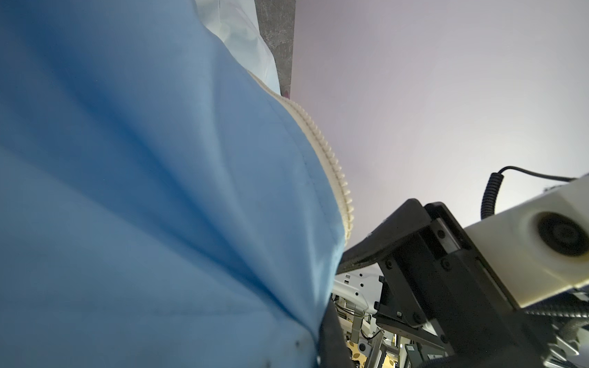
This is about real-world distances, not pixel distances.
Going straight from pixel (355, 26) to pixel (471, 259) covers 26in.
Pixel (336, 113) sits 28in from the camera.
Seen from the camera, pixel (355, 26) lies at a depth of 25in.
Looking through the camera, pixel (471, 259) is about 5in away.
